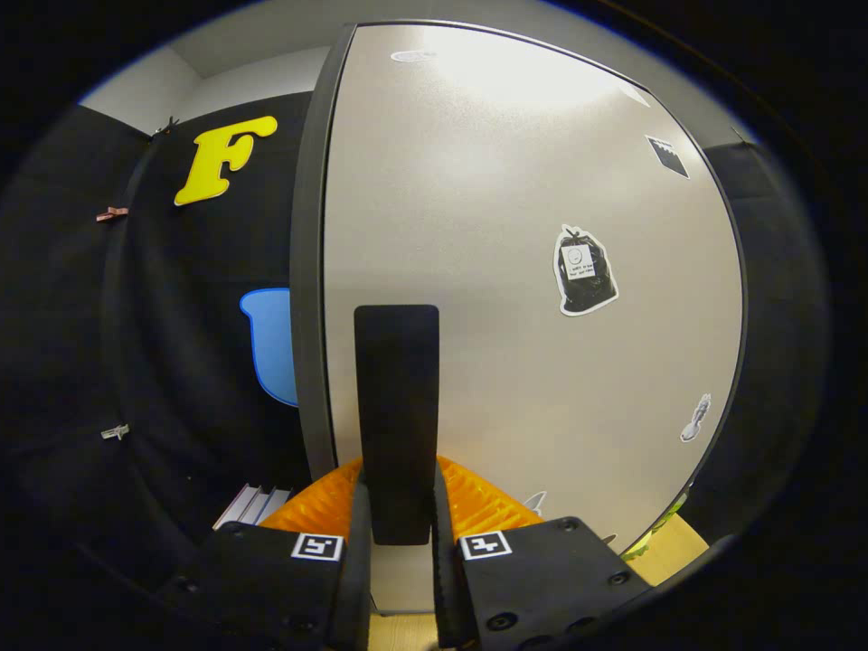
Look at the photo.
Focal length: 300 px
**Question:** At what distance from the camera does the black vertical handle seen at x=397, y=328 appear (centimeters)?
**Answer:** It's about 9.3 centimeters away.

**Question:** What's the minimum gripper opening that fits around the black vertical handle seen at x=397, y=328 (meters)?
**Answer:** The black vertical handle seen at x=397, y=328: about 0.027 meters.

